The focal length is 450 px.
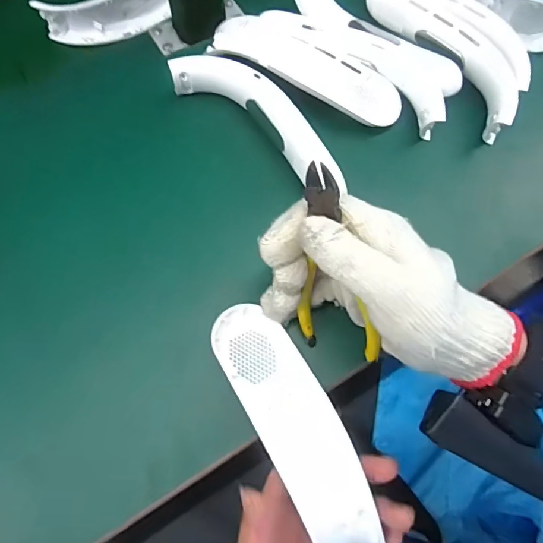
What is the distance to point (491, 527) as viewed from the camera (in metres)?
0.466

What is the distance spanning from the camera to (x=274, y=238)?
28.1cm

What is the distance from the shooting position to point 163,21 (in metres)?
0.448

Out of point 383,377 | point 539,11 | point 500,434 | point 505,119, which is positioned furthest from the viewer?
point 383,377

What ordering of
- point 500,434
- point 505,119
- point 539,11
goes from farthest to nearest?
point 539,11, point 505,119, point 500,434

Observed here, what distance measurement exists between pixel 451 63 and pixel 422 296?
0.876 ft

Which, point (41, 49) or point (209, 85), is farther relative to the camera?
point (41, 49)

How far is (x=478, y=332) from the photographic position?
268 millimetres

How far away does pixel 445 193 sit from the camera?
41.4 centimetres

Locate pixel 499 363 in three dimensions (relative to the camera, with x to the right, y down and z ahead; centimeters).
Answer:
(13.3, 5.1, 27.4)

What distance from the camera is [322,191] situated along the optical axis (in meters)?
0.264

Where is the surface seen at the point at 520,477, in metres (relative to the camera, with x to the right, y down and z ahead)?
(0.139, 0.111, 0.274)

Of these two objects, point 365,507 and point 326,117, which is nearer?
point 365,507

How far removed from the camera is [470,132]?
41.5cm

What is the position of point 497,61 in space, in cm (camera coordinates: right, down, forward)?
(20.5, -19.1, 38.2)

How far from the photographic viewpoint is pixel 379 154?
0.415 meters

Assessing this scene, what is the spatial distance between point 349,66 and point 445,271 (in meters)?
0.238

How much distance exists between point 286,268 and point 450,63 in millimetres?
272

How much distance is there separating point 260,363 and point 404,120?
257 millimetres

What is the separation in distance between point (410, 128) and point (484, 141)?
0.239ft

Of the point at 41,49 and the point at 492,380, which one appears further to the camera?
the point at 41,49

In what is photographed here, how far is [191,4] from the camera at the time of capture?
382 millimetres

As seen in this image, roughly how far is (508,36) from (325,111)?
0.606ft
